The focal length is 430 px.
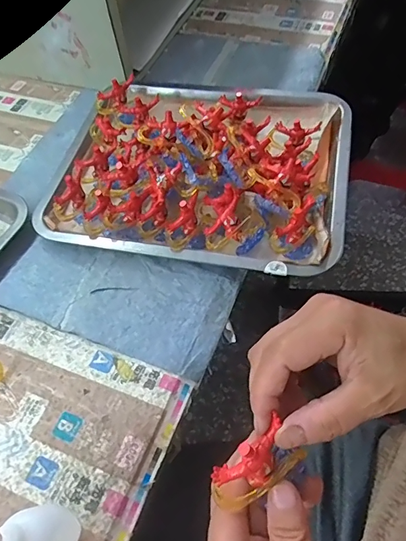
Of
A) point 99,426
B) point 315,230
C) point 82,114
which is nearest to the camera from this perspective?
point 99,426

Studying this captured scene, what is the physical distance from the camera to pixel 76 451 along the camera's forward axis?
0.330 metres

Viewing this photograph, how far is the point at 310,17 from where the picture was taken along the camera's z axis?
65.0 centimetres

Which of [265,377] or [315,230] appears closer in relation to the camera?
[265,377]

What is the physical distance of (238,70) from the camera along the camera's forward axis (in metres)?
0.588

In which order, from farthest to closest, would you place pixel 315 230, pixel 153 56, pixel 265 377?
pixel 153 56, pixel 315 230, pixel 265 377

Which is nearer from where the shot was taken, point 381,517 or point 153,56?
point 381,517

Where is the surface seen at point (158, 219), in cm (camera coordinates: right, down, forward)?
(-4.4, -5.0, 41.6)

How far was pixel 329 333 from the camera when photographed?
0.233 metres

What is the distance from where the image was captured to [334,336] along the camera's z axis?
233 mm

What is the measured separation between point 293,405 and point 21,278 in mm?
292

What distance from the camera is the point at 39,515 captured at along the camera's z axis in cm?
26.0

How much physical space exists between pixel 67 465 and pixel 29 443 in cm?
3.7

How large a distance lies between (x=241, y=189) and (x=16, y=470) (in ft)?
0.996

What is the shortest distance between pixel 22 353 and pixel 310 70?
1.647ft

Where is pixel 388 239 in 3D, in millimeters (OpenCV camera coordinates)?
(547, -90, 1254)

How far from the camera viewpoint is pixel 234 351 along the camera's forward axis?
1122mm

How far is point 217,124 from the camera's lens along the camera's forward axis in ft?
1.349

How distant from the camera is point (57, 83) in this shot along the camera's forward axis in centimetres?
60.5

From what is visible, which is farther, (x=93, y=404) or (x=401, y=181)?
(x=401, y=181)

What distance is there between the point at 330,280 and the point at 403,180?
1.222 ft

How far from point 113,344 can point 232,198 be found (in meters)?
0.175

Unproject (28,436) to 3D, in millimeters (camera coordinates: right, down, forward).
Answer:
(-140, 132, 340)
